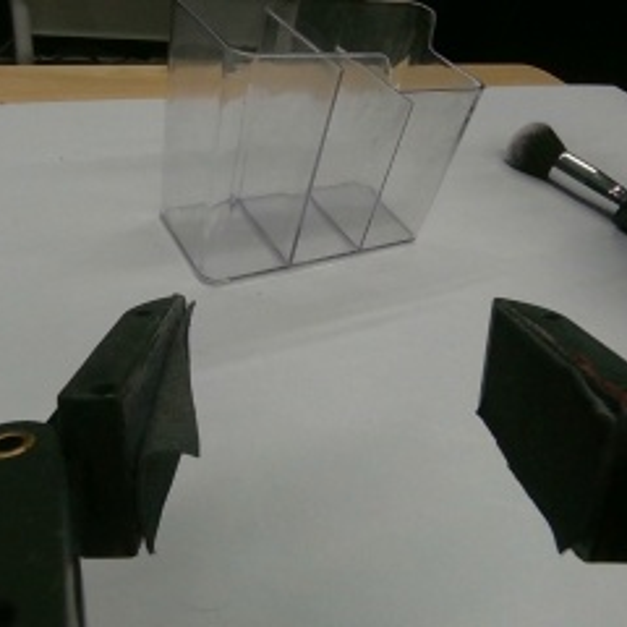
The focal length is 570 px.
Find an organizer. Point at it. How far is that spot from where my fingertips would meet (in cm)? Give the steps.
Where the fingertips would meet: pixel (334, 346), depth ≈ 11.2 cm
Organizer: pixel (322, 105), depth ≈ 20.8 cm
Ahead = object depth - fingertip depth = 20.8 - 11.2 = 9.6 cm
Right of the fingertips ≈ 0.5 cm
Down from the fingertips ≈ -8.3 cm
Distance = √(ahead² + right² + down²) = √(9.6² + 0.5² + (-8.3)²) = 12.7 cm
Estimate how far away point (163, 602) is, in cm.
15.2
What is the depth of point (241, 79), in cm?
18.8
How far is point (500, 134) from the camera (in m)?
0.437
